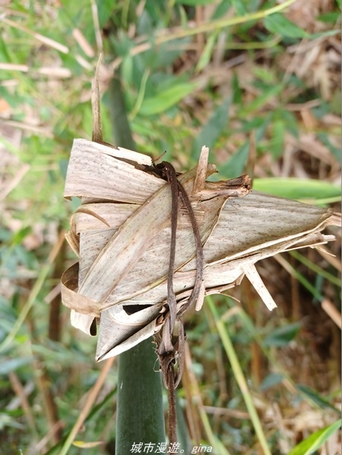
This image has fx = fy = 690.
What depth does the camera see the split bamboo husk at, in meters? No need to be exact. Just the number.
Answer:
0.34
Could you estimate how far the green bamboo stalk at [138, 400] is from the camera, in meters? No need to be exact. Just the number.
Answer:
0.36
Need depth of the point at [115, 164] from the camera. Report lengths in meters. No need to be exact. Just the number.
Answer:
0.36
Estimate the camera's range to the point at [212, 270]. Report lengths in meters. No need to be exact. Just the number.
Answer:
0.36
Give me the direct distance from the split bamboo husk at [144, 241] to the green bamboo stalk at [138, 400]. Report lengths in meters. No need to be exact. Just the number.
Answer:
0.08
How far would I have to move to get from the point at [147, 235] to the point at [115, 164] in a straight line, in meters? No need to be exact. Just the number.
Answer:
0.04
